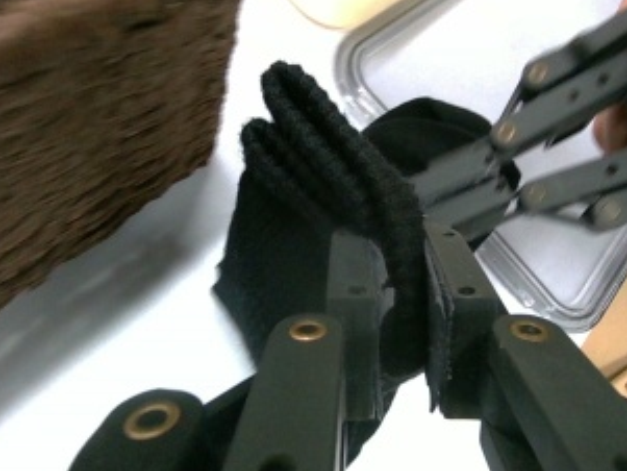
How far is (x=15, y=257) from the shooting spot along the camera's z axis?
0.477 ft

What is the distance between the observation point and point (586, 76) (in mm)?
138

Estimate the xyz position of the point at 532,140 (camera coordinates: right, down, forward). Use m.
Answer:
(0.073, -0.032, 0.144)

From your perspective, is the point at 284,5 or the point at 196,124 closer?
the point at 196,124

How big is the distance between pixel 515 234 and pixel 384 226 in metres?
0.173

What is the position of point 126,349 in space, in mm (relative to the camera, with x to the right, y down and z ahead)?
(-69, 42, 174)

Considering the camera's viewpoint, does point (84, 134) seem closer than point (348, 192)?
No

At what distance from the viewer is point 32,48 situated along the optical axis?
7.7 cm

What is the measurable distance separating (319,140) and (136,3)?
0.041 meters

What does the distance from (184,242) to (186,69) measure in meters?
0.084

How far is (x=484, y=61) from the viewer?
10.30 inches

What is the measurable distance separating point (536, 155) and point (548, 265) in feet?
0.214

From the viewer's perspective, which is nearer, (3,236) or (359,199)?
(359,199)

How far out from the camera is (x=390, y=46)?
9.61 inches

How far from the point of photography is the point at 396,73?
24.1cm

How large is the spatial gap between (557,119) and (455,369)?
0.107 m

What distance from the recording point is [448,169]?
14.7 cm

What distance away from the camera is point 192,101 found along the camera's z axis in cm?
14.2

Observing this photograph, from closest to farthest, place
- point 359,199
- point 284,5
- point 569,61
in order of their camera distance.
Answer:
1. point 359,199
2. point 569,61
3. point 284,5

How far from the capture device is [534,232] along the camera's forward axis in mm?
236

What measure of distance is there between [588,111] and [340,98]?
0.119 m

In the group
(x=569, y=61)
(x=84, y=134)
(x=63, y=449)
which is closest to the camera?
(x=84, y=134)

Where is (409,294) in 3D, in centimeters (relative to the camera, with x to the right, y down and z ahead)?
(1.9, 1.1, 8.6)
